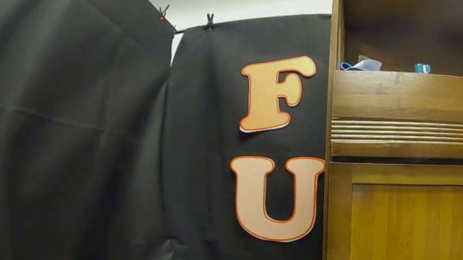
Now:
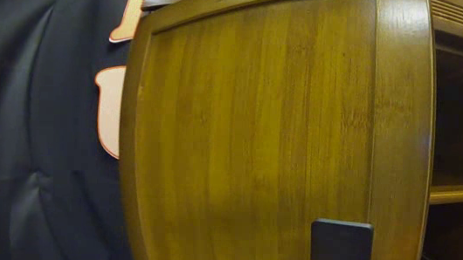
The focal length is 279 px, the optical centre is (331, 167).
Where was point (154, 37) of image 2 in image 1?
[355, 186]
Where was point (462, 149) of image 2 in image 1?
out of view
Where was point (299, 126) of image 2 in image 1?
out of view
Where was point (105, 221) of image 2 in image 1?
out of view
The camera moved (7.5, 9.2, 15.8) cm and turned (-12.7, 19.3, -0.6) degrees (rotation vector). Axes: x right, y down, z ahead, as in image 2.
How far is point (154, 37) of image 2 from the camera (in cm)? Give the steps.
Same point in image 1: (355, 186)
Lens distortion: too large to triangulate
Depth ≈ 20.3 cm
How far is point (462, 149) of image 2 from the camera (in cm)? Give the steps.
Same point in image 1: out of view, so can't triangulate
Depth ≈ 55.1 cm
